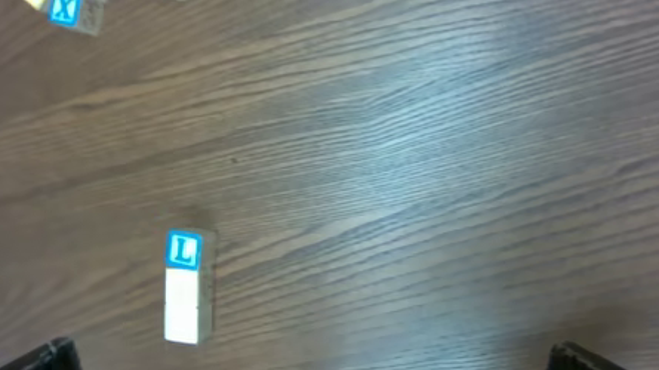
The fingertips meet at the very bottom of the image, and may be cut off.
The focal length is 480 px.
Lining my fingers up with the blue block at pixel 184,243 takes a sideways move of 104 millimetres left.
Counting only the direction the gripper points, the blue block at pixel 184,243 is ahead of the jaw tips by 267 millimetres.
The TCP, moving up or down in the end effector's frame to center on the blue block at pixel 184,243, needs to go 131 millimetres down.
